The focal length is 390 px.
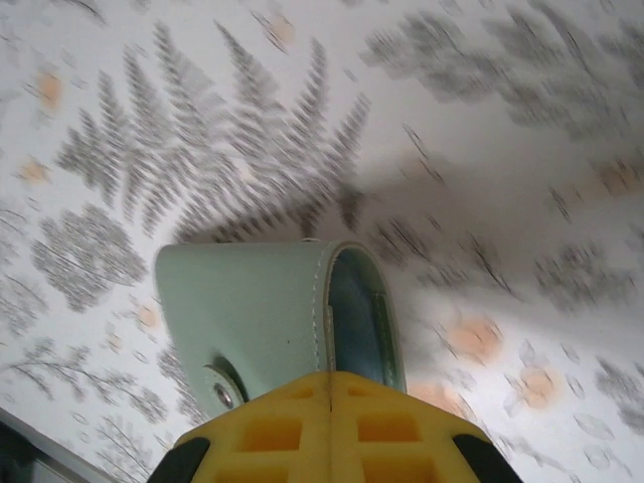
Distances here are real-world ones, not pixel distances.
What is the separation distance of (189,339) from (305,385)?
0.323 feet

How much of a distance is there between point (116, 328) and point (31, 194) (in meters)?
0.085

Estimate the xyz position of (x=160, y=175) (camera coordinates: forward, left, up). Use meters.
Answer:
(0.177, 0.074, 0.030)

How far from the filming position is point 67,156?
0.194 metres

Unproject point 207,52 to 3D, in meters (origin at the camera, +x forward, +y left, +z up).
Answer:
(0.161, 0.048, 0.078)

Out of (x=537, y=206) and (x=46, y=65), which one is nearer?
(x=537, y=206)

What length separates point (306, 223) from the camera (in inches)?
6.19

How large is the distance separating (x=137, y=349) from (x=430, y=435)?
0.572 feet

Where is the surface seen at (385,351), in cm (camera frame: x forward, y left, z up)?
(14.2, -2.2, -4.0)

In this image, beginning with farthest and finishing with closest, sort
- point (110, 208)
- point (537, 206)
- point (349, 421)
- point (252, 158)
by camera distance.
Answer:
point (110, 208) > point (252, 158) > point (537, 206) > point (349, 421)

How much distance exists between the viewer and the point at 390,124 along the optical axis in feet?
0.465

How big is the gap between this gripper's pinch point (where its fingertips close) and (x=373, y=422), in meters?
0.024

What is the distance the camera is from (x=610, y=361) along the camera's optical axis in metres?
0.129

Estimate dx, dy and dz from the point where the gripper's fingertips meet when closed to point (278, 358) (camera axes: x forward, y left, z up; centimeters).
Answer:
(2.6, 1.5, 0.0)

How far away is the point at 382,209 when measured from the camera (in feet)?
0.482

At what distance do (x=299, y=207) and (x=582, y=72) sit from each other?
105 millimetres

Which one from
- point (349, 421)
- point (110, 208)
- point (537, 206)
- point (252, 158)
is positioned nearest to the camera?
point (349, 421)

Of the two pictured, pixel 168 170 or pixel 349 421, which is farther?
pixel 168 170

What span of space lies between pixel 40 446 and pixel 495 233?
0.906ft

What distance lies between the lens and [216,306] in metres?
0.142

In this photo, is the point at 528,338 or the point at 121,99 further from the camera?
the point at 121,99

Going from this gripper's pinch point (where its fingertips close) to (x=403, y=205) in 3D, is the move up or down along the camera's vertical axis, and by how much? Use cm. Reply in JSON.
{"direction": "up", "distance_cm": 4.9}

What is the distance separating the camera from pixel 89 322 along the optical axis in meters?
0.204

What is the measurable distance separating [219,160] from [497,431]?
15.2 centimetres

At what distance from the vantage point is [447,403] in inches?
5.86

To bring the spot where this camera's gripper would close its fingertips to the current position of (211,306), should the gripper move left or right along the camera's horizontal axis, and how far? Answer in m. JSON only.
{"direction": "left", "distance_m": 0.043}

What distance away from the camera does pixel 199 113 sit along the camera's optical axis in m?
0.166
